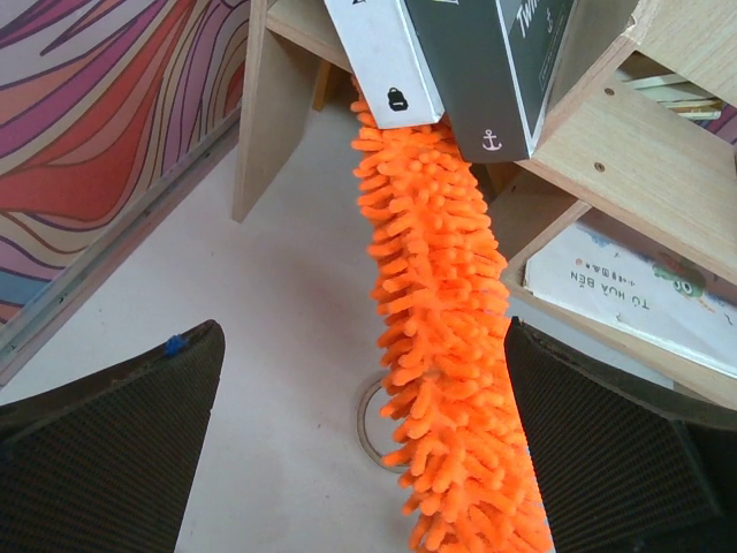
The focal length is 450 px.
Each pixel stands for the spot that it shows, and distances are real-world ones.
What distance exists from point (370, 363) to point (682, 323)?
0.303 m

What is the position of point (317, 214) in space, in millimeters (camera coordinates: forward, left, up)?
(528, 60, 71)

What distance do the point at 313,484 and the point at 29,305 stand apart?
32.8cm

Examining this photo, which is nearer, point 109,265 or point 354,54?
point 354,54

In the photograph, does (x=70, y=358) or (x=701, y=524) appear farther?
(x=70, y=358)

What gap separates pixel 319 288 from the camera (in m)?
0.485

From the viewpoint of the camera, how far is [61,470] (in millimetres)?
72

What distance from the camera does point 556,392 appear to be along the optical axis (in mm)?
108

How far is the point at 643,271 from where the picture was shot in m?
0.444

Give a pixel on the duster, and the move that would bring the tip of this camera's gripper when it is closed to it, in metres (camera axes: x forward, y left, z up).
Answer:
(443, 312), offset (0.100, -0.043, -0.002)

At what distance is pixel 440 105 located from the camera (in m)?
0.244

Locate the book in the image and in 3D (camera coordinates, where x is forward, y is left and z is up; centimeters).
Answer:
(484, 59), at (21.7, -5.6, 10.4)

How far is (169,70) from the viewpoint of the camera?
1.496 feet

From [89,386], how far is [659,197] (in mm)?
357

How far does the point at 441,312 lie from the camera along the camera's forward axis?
0.249m

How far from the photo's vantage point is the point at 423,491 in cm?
21.8

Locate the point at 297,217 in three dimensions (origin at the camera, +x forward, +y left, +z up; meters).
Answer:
(0.519, 0.081, 0.067)

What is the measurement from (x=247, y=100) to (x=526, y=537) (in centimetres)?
33.7

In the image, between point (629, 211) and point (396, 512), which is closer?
point (629, 211)
